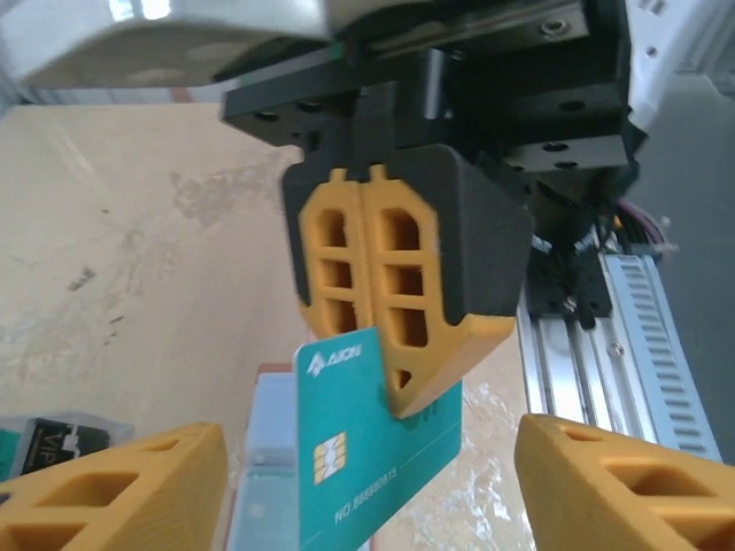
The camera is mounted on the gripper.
**Question:** In this picture, how far from the camera is the spot at pixel (114, 324)?
**Answer:** 0.425 m.

**Question:** In this picture, how far from the camera is the teal credit card at (369, 442)?
**Answer:** 0.112 m.

**Question:** In this picture, how far from the camera is the spot at pixel (330, 449)?
**Answer:** 0.100 m.

**Question:** In this picture, how far from the camera is the spot at pixel (35, 470)?
**Answer:** 0.301 m.

**Question:** In this picture, how far from the camera is the spot at pixel (111, 214)?
**Answer:** 0.517 m.

**Question:** In this picture, how far from the camera is the spot at pixel (157, 518)?
**Answer:** 0.063 m.

**Question:** distance camera the spot at pixel (570, 92)
**Answer:** 0.101 m.

**Question:** Give an estimate of the distance between the spot at pixel (35, 470) and the teal credit card at (369, 442).
**Answer:** 0.307 m.

